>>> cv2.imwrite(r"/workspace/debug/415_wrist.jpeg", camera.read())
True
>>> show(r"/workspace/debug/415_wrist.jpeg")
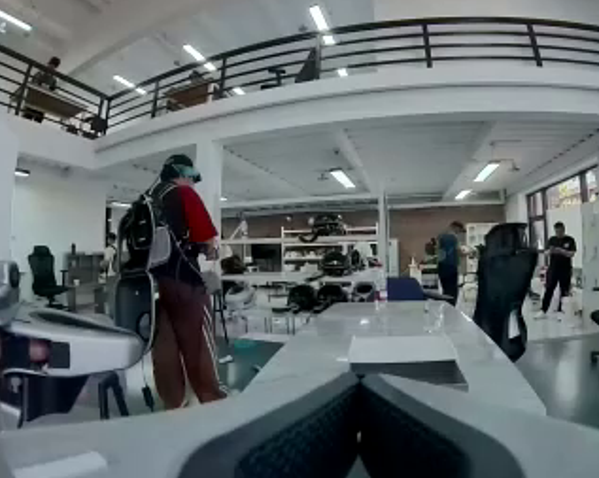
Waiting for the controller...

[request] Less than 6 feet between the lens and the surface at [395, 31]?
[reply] No
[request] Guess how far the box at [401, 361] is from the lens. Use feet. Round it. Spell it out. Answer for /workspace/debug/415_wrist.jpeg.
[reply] Two feet
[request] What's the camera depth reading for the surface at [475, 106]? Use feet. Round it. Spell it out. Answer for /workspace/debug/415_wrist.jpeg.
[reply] Seven feet
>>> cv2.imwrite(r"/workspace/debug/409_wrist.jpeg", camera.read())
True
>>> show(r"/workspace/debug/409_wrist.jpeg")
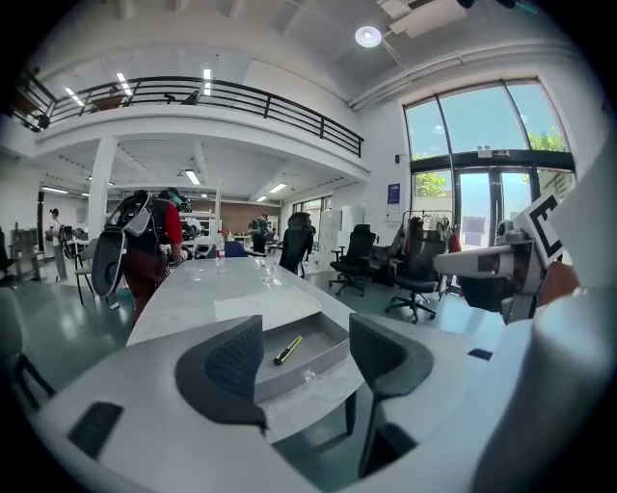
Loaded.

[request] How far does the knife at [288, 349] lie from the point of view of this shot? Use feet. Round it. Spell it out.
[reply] One foot
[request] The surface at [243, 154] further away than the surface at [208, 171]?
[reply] No
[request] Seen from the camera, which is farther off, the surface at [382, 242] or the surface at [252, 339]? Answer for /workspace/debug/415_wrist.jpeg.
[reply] The surface at [252, 339]
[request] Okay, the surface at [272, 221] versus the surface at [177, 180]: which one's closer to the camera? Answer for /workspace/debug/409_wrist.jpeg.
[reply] The surface at [177, 180]
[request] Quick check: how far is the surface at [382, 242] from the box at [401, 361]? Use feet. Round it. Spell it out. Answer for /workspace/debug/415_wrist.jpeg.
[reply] Seven feet
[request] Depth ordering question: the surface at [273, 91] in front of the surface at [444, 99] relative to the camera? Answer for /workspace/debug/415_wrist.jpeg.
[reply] No
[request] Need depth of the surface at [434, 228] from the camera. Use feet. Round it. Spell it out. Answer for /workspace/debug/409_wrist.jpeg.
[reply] Seven feet
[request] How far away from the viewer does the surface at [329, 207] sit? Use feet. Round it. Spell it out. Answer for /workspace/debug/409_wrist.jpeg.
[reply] Sixteen feet
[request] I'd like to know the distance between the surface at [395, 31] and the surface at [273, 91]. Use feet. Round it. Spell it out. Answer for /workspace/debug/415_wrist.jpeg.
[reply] Five feet
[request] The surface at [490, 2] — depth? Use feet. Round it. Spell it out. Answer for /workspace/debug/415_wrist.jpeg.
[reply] Eight feet
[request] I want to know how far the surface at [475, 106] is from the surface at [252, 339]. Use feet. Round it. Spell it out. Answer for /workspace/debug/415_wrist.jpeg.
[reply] Twelve feet
